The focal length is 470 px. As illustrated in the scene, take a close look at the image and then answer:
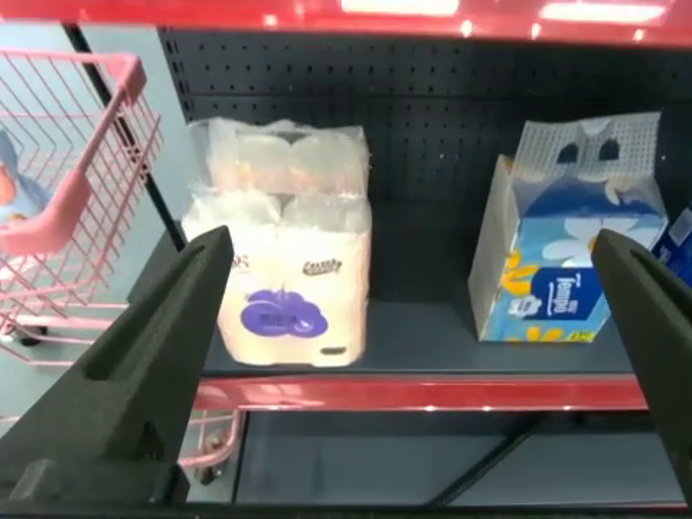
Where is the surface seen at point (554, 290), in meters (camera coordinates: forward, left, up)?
(0.463, -0.209, -0.031)

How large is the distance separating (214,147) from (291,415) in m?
0.631

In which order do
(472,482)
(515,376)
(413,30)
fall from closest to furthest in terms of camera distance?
(413,30), (515,376), (472,482)

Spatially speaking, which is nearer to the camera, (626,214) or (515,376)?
(626,214)

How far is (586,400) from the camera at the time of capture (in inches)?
20.69

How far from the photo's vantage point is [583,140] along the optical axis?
0.398 meters

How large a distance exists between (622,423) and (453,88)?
2.382 feet

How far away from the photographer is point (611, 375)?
0.517 metres

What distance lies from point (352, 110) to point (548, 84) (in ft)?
0.781

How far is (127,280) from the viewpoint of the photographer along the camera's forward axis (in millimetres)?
1255

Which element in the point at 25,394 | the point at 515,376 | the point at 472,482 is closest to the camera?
the point at 515,376

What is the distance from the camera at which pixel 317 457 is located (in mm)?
846

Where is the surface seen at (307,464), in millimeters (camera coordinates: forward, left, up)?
(840, 66, -363)

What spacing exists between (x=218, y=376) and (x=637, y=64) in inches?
23.34

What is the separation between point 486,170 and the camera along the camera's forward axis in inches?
25.45

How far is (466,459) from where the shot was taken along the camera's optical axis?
83.8 cm

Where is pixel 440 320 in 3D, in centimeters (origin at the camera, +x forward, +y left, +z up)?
(56.3, -11.4, -7.4)

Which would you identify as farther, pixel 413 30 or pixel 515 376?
pixel 515 376

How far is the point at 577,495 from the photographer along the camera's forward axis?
0.806 m

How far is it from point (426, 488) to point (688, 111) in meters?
0.691

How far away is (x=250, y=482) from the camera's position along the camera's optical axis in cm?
82.8

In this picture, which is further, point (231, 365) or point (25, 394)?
point (25, 394)

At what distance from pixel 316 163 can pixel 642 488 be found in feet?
2.738
